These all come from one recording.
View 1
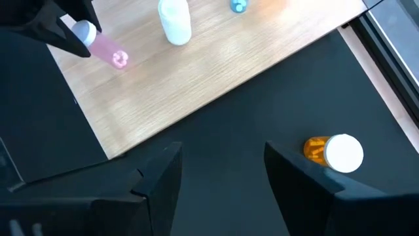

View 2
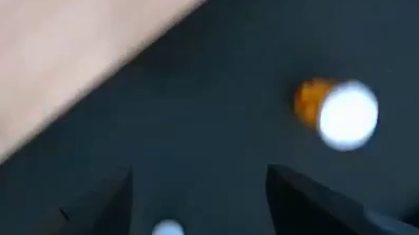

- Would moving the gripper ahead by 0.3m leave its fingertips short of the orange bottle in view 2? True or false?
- False.
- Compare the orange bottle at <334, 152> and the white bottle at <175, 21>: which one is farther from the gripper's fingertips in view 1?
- The orange bottle.
